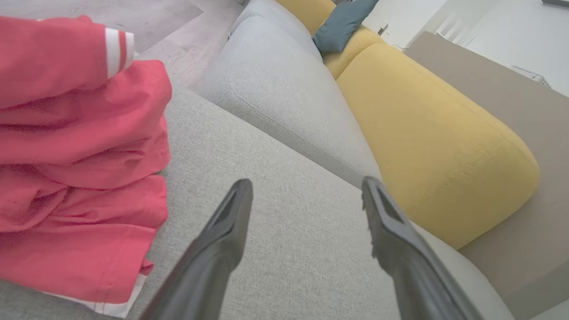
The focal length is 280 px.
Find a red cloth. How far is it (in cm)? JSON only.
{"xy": [55, 136], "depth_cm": 15.8}
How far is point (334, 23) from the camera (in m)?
1.88
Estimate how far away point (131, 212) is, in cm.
19.4
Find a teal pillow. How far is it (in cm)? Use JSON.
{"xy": [349, 13], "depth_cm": 183.6}
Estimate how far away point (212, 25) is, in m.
2.01
